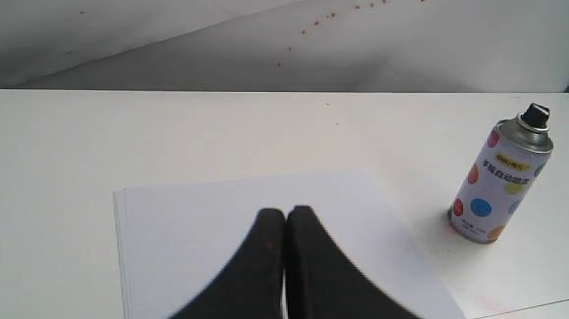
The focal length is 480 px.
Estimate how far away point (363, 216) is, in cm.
54.5
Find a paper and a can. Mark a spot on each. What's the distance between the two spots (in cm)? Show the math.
Paper: pixel (179, 232), depth ≈ 47.3 cm
Can: pixel (512, 159), depth ≈ 48.5 cm
Difference in the image plane ≈ 33.8 cm
Depth difference = 48.5 − 47.3 = 1.2 cm
Straight-line distance = √(difference in the image plane² + depth difference²) = √(33.8² + 1.2²) = 33.8 cm
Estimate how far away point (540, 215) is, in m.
0.613
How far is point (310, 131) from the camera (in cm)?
65.9
